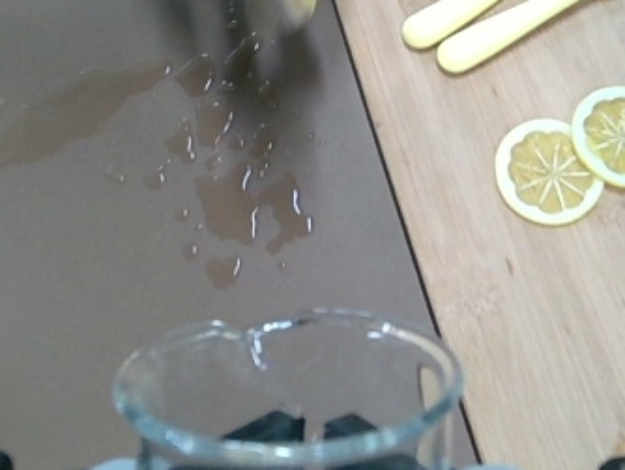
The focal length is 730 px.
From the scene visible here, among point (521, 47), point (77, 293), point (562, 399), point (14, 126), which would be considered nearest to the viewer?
point (562, 399)

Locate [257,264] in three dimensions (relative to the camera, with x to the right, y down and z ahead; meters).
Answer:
(-0.030, 0.016, 0.410)

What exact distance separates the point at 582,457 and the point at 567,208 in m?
0.121

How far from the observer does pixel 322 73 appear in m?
0.431

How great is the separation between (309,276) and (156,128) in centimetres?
13.2

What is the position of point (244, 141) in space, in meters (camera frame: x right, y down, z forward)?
(-0.040, -0.056, 0.429)

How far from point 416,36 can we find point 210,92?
130mm

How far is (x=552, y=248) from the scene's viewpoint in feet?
1.203

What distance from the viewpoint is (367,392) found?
168mm

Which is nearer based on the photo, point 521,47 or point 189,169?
point 521,47

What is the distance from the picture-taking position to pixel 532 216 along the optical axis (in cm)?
36.9

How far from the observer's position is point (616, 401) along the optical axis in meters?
0.345

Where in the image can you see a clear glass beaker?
[287,429]

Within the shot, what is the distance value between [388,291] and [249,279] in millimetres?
77

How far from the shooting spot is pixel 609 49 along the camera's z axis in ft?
1.268

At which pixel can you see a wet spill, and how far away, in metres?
[229,146], 0.430 metres

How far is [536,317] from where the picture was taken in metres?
0.360

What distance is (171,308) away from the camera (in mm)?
413

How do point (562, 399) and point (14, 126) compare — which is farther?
point (14, 126)
